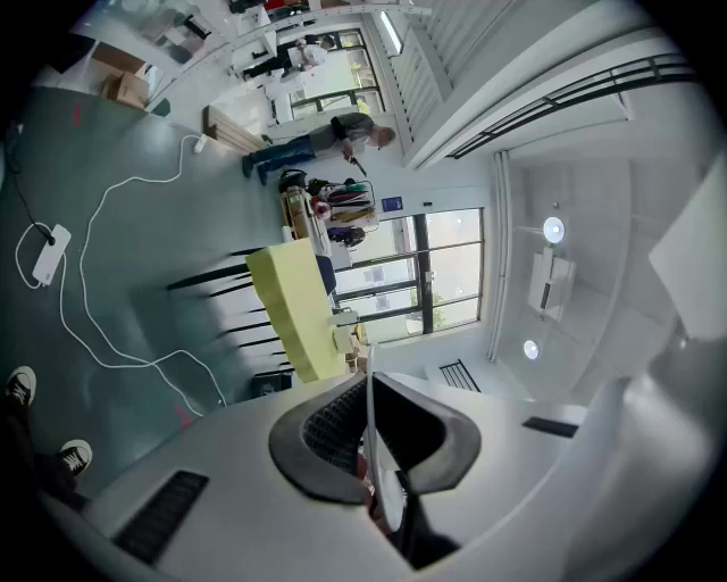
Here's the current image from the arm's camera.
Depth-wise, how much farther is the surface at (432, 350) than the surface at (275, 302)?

436cm

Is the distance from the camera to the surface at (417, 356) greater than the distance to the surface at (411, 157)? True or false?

true

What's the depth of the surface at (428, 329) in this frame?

508cm

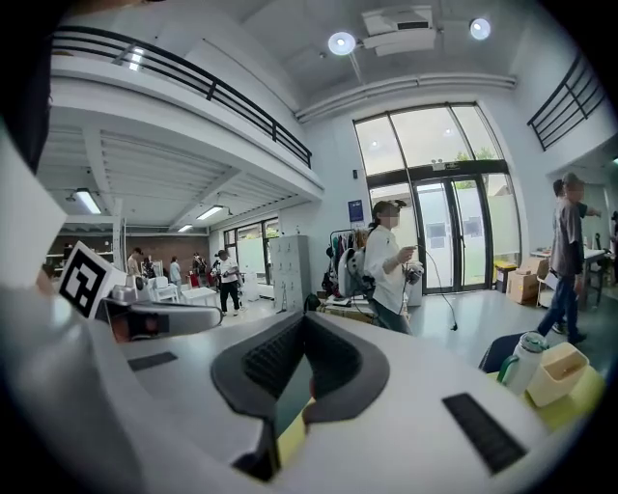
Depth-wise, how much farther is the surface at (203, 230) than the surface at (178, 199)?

291cm

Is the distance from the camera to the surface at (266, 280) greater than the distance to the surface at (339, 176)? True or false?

true

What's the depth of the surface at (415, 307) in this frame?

212cm

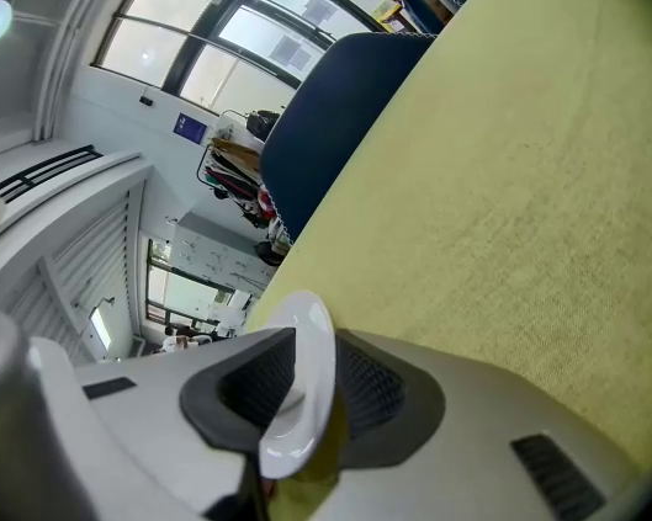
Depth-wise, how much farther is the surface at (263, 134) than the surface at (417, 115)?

167cm

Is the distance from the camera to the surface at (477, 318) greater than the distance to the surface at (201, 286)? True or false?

false

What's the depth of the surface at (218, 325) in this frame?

427cm

